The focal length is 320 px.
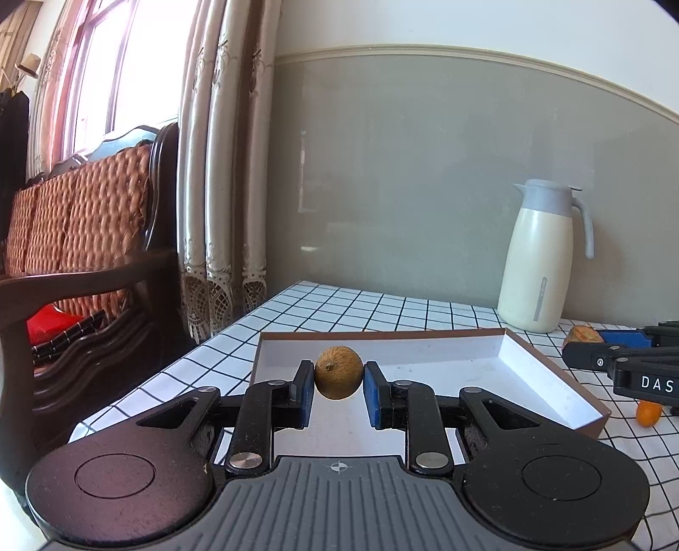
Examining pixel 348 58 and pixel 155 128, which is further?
pixel 155 128

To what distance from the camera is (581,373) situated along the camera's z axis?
0.363 meters

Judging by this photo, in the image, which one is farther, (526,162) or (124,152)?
(124,152)

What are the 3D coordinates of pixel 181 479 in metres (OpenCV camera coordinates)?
(-0.032, 0.037, 0.050)

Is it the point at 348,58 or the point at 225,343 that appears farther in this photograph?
the point at 348,58

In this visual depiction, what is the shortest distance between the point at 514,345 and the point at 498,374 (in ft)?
0.158

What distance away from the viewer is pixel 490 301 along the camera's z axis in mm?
638

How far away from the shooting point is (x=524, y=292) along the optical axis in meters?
0.496

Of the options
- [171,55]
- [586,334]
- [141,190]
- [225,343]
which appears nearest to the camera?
[586,334]

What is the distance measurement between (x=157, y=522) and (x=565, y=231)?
61.4cm

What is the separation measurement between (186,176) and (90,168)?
0.535 metres

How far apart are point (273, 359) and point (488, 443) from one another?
0.321 meters

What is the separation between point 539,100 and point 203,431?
774mm

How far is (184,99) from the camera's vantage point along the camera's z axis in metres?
0.575

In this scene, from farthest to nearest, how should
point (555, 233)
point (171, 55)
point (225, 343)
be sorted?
point (171, 55)
point (555, 233)
point (225, 343)

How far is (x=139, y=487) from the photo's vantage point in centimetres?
4.4

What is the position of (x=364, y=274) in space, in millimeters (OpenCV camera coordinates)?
(57, -41, 711)

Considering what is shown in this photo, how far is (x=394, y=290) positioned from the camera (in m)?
0.699

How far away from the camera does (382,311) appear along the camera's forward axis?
57.4cm

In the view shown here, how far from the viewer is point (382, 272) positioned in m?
0.698

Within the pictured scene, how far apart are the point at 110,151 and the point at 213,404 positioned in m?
1.080

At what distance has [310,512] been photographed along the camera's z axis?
0.046 meters

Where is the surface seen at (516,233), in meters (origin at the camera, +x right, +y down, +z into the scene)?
(0.324, -0.109, 0.509)
